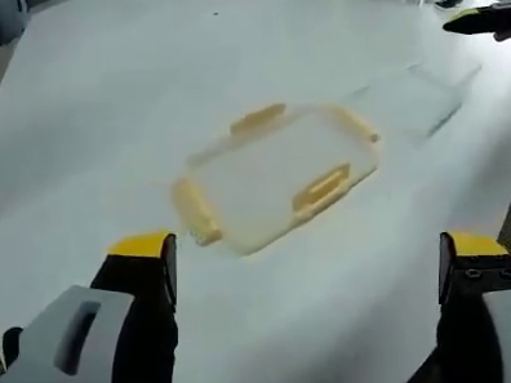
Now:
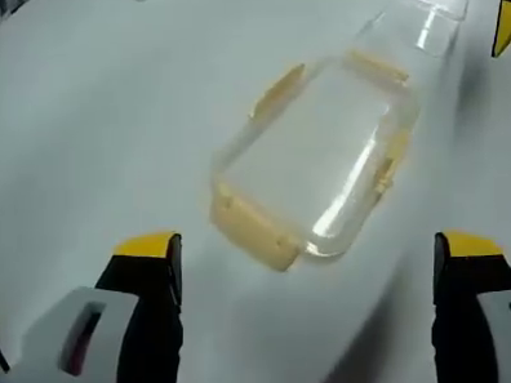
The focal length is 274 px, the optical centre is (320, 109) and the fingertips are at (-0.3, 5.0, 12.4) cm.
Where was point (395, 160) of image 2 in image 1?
[322, 200]
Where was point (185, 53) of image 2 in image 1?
[209, 72]
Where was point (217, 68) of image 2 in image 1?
[226, 92]
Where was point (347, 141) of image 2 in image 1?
[296, 175]
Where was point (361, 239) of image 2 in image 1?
[275, 247]
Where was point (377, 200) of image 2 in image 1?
[298, 224]
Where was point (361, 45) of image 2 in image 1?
[351, 103]
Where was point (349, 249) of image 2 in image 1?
[261, 250]
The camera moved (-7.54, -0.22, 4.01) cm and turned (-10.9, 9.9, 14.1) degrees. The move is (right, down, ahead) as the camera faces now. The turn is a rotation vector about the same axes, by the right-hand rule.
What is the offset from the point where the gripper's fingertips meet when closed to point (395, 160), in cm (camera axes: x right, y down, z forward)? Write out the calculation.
Match in image 1: (322, 200)
Lens distortion: small
Without the rotation = (322, 200) rotated by (10.9, -9.9, -14.1) degrees = (291, 148)
Parallax in x = 291 − 395 = -104 px
Pixels from centre = 291 − 320 = -29 px
Depth = (focal length × move right − pixels from centre × move ahead) ÷ parallax = (274 × (-7.54) − (-29) × 4.01) ÷ (-104) = (-2065.96 − (-116.29)) ÷ (-104) = -1949.67 ÷ (-104) = 18.7 cm
Right of the camera ≈ 5.3 cm
Down from the camera ≈ 3.7 cm
From the fingertips = (right, down, depth) − fingertips = (5.3, 3.7, 18.7) − (-0.3, 5.0, 12.4) = (5.6, -1.3, 6.3) cm
If I closed now, would that point be between the fingertips? no
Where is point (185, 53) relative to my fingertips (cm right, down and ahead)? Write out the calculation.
Match in image 1: (209, 72)
Lens distortion: too large to triangulate
Depth ≈ 26.7 cm
Right of the camera ≈ -14.7 cm
Down from the camera ≈ -6.0 cm
From the fingertips = (right, down, depth) − fingertips = (-14.7, -6.0, 26.7) − (-0.3, 5.0, 12.4) = (-14.4, -11.0, 14.3) cm
If I closed now, would that point be between the fingertips? no
